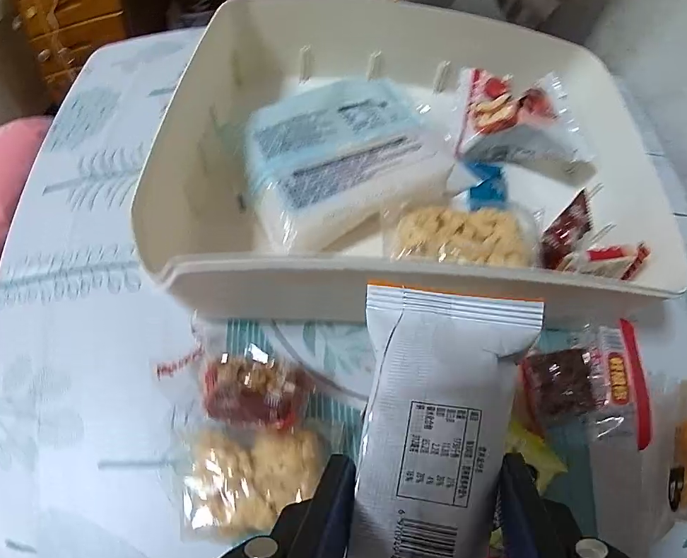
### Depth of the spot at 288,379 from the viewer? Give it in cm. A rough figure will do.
22 cm

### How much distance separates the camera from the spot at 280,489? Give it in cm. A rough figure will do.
19 cm

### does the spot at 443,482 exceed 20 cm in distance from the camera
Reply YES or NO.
NO

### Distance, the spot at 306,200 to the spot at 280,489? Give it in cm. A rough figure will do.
17 cm

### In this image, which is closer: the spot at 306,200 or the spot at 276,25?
The spot at 306,200

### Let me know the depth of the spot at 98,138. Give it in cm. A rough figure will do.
32 cm

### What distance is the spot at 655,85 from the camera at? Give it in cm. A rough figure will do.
40 cm

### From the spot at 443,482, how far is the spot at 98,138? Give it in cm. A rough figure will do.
38 cm

